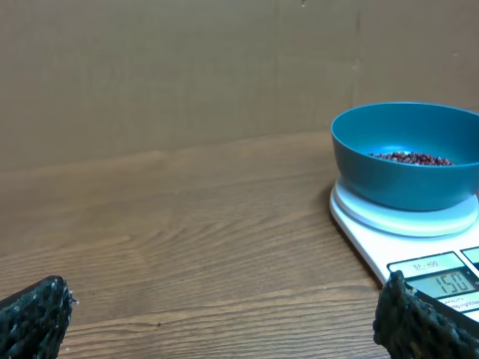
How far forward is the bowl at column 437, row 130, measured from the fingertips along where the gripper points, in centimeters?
It's 31.0 centimeters.
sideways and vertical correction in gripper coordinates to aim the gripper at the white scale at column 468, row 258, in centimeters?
Go 21.5 centimeters right and 11.8 centimeters down.
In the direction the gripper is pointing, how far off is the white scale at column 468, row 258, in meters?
0.158 meters along the approach axis.
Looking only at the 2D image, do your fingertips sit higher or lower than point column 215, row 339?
In the 2D image, the fingertips appear higher than point column 215, row 339.
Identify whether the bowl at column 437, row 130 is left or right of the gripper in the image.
That's right.
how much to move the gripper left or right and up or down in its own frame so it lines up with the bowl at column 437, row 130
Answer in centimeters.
Move 25.5 centimeters right and 4.6 centimeters down.
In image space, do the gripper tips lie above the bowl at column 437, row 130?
No.
